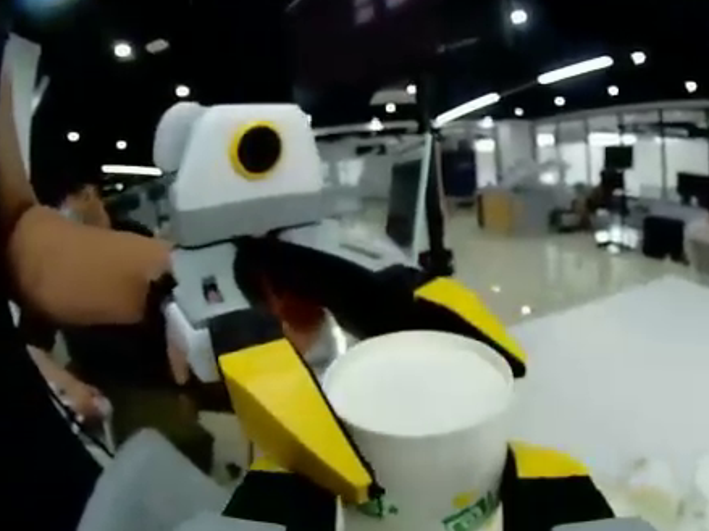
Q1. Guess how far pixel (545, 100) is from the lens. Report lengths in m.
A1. 4.71 metres.

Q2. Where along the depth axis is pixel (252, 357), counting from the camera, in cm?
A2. 9 centimetres, roughly.

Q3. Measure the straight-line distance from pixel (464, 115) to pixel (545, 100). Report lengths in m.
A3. It's about 1.46 metres.

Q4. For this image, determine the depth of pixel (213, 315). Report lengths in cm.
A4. Its depth is about 11 centimetres.

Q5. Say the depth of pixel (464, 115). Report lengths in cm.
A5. Around 539 centimetres.

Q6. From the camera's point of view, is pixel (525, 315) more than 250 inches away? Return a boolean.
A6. False

